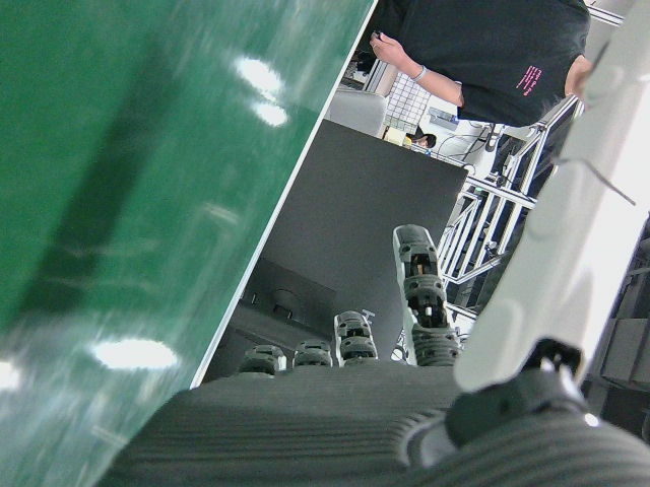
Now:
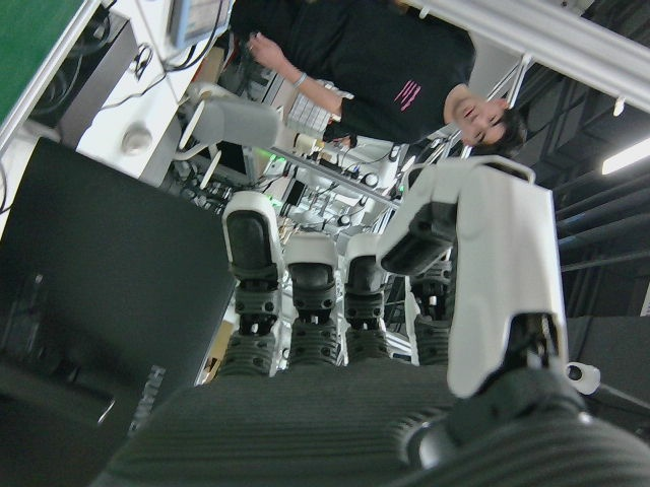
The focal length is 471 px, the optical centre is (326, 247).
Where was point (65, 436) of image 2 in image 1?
hidden
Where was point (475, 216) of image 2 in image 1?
moved
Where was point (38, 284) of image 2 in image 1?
hidden
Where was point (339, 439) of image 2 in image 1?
on the gripper
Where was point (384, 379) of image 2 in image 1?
on the gripper
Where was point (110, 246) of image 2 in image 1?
[323, 193]
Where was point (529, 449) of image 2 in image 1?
on the gripper
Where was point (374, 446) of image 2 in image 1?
on the gripper
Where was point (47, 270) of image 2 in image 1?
hidden
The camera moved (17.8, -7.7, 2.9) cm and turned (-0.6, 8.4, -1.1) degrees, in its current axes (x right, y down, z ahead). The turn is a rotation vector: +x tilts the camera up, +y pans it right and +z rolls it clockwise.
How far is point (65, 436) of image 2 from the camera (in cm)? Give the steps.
Match in image 1: hidden, so can't triangulate
Depth by eye ≈ 63.4 cm
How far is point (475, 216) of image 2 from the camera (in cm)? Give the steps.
Match in image 1: it moved, so can't triangulate
Depth by eye ≈ 11.4 cm
